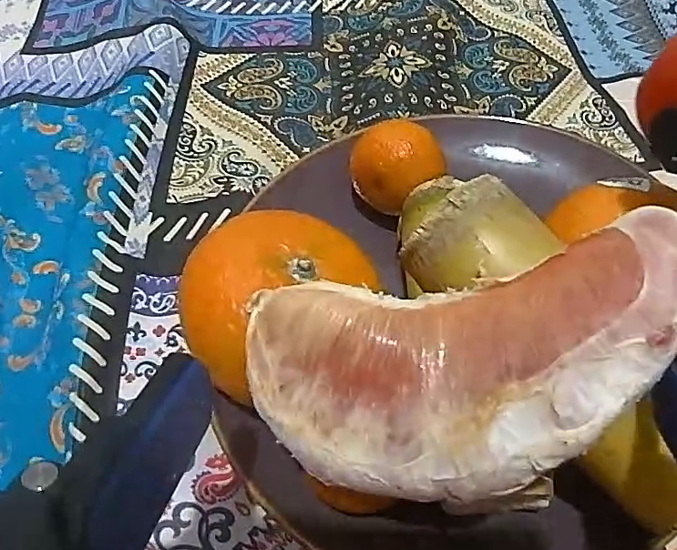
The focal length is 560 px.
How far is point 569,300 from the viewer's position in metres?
0.09

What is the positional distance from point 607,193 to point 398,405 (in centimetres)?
10.4

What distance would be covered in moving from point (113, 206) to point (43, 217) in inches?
1.69

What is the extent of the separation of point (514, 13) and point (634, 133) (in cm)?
12.1

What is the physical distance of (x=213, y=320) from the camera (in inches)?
5.87

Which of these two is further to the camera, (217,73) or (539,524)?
(217,73)

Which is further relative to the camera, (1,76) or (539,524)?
(1,76)

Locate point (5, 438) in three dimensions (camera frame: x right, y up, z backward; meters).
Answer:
(-0.124, -0.063, -0.174)

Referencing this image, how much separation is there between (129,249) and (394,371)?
0.479ft

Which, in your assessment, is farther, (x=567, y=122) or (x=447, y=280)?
(x=567, y=122)

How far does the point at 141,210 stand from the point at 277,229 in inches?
3.71

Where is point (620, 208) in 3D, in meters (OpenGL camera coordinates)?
(0.084, 0.019, -0.152)

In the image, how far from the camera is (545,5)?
0.32m

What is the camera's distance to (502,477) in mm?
94

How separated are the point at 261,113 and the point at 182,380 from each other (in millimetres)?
193

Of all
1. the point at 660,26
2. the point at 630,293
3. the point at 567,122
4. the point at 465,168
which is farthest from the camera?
the point at 660,26

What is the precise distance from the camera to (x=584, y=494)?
0.15 metres

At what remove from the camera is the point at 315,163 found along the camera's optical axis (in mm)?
226

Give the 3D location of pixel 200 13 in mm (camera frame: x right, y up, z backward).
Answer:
(-92, 159, -317)

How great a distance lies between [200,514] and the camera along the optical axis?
15.6 cm

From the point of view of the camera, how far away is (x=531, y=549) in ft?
0.46

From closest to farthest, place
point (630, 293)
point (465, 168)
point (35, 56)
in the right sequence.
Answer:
point (630, 293) < point (465, 168) < point (35, 56)

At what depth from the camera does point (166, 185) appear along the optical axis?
240mm
